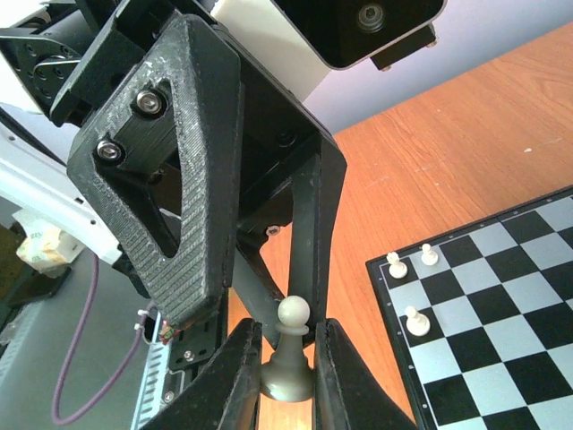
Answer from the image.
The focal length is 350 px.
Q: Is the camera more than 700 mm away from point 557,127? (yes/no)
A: No.
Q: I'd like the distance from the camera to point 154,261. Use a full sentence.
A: The distance between the lens and point 154,261 is 83 mm.
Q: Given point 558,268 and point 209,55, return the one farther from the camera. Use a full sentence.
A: Seen from the camera, of point 558,268 and point 209,55 the further one is point 558,268.
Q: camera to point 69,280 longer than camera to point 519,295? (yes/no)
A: Yes.
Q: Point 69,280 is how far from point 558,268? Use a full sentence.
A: The direct distance between point 558,268 and point 69,280 works out to 822 mm.
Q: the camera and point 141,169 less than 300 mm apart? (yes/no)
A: Yes.
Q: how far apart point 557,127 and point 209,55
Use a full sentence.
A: Point 557,127 and point 209,55 are 474 mm apart.
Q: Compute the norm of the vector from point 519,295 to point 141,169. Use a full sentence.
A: The Euclidean distance from point 519,295 to point 141,169 measures 318 mm.
